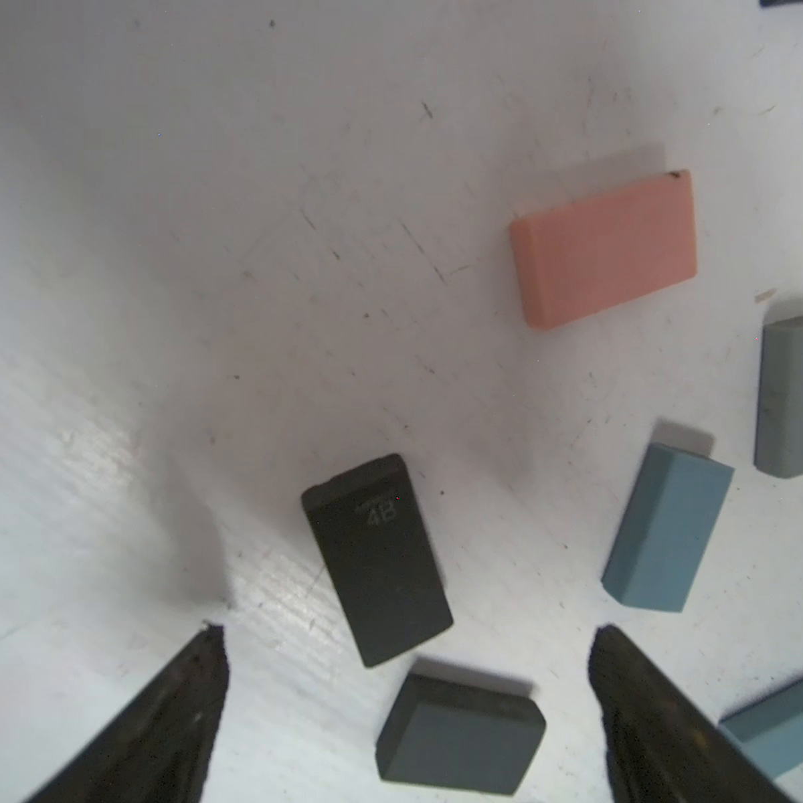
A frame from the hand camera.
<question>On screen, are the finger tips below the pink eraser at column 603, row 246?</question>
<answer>yes</answer>
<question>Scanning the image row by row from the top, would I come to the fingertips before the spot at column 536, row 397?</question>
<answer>no</answer>
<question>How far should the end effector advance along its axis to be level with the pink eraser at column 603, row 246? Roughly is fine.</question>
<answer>approx. 2 inches</answer>
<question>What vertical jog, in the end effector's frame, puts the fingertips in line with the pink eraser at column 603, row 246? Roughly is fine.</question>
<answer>up 3 inches</answer>
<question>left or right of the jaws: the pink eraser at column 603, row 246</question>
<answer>right</answer>
